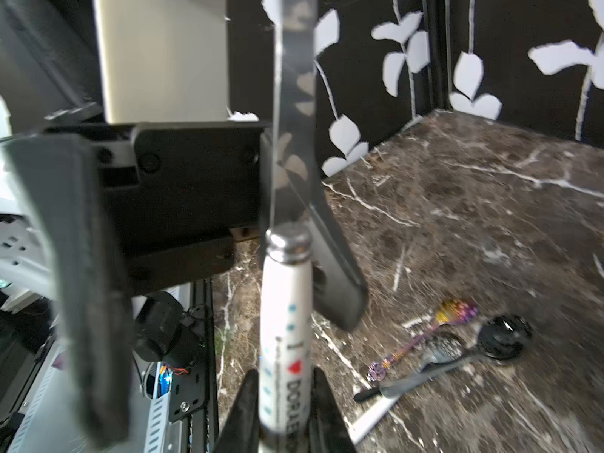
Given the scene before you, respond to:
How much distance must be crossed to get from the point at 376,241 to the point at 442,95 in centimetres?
46.2

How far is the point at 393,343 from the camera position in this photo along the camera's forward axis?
35.5 cm

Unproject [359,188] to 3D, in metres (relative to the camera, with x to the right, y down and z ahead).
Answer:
(0.132, -0.082, 0.610)

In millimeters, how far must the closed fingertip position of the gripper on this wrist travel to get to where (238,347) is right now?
392

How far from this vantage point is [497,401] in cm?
28.1

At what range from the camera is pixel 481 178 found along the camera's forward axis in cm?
49.3

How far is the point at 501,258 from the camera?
1.248ft

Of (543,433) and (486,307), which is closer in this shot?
(543,433)

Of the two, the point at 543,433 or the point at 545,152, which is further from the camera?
the point at 545,152

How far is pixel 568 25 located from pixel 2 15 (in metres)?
0.667

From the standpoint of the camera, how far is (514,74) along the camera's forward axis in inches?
21.09

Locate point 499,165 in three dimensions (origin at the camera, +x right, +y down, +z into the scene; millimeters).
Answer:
(355, -102, 495)

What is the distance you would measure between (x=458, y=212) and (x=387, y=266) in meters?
0.152

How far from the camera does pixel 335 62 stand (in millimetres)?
596

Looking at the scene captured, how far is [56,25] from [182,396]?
1.537 feet

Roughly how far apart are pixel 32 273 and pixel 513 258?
628 millimetres

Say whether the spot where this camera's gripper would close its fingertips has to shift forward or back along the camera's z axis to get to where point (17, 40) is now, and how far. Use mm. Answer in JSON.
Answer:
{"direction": "forward", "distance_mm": 32}

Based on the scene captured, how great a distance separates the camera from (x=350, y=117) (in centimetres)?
67.1

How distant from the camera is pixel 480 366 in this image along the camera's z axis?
30.6 cm

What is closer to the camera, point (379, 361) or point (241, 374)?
point (379, 361)

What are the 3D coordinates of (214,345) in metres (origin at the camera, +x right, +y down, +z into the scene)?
(-0.168, 0.211, 0.464)

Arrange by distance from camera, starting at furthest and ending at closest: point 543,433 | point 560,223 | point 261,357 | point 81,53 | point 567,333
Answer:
point 560,223 → point 567,333 → point 543,433 → point 81,53 → point 261,357

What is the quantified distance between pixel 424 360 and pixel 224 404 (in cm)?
29.6

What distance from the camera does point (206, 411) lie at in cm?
38.3

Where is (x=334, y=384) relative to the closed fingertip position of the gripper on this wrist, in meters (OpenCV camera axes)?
(0.050, 0.147, 0.252)

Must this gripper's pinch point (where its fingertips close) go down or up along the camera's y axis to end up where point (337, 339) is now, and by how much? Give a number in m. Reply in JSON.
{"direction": "down", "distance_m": 0.107}

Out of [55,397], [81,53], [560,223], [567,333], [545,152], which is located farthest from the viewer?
[55,397]
